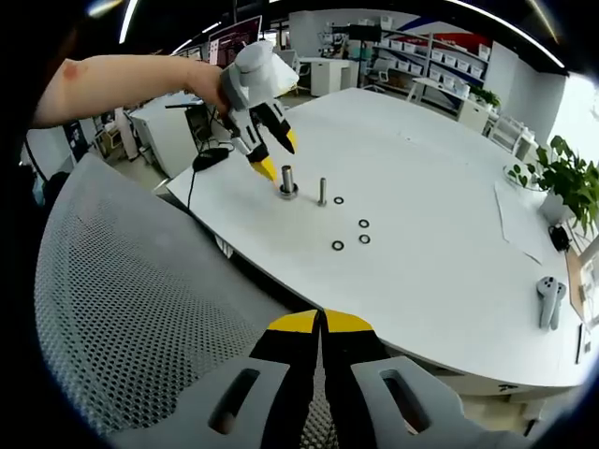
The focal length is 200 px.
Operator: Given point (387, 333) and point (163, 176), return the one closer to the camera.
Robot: point (387, 333)
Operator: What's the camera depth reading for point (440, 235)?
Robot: 31.9 centimeters
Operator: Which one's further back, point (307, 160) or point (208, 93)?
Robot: point (307, 160)
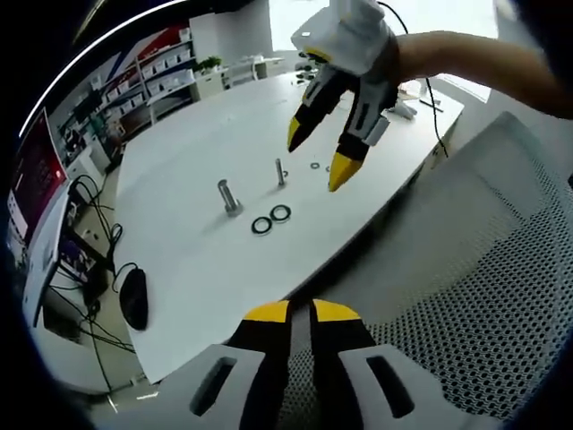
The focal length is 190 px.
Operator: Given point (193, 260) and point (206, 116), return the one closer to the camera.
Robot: point (193, 260)
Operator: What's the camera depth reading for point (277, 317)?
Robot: 8.7 centimeters
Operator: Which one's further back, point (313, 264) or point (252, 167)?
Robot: point (252, 167)
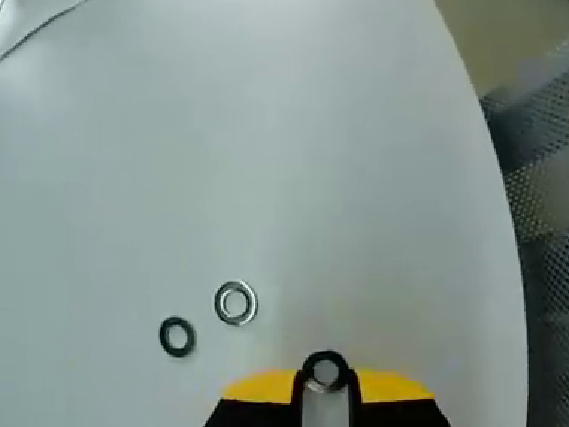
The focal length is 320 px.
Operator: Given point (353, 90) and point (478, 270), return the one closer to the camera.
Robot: point (478, 270)
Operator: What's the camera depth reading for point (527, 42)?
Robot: 90.7 centimeters
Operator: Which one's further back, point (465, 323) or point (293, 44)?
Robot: point (293, 44)
